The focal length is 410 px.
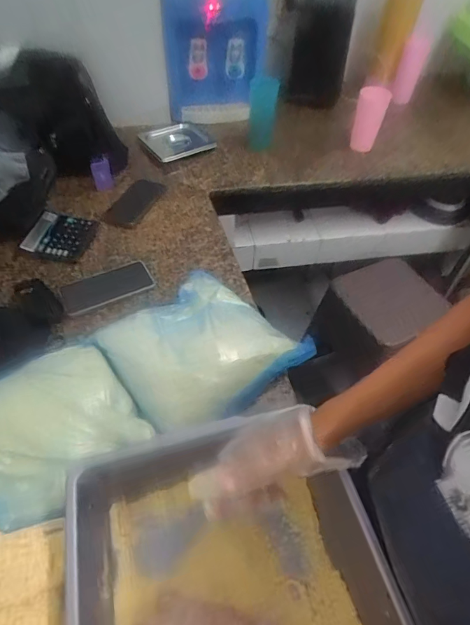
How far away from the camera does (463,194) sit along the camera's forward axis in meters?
1.169

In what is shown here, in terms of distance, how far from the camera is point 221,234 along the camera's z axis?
2.918 ft

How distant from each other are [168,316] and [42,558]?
1.156 ft

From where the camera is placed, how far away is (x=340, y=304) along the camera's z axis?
1122mm

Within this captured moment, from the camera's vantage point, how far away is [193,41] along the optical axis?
1.057m

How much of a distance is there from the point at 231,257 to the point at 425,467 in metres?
0.549

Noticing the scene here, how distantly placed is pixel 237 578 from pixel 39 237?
70.9 cm

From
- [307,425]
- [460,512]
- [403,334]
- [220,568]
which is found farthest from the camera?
[403,334]

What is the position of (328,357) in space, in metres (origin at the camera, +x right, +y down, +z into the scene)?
(0.245, 0.116, 1.062)

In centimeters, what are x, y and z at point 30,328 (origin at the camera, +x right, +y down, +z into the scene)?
(-35.2, 2.7, 70.2)

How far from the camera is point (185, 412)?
58.1 cm

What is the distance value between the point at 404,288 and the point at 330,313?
20.7cm

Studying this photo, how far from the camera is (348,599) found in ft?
1.531

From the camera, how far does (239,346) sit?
0.625 m

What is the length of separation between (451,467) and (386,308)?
832mm

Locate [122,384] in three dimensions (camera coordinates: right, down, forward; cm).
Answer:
(-16.5, 10.5, 59.7)

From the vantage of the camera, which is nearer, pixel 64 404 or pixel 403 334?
pixel 64 404

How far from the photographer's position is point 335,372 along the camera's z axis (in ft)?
3.429

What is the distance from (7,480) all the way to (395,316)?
3.035 ft

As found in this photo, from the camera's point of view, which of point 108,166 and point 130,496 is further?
point 108,166

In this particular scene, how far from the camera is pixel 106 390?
0.580 metres

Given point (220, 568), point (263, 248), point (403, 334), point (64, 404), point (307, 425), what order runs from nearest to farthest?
1. point (307, 425)
2. point (220, 568)
3. point (64, 404)
4. point (403, 334)
5. point (263, 248)

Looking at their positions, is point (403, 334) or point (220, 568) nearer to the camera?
point (220, 568)
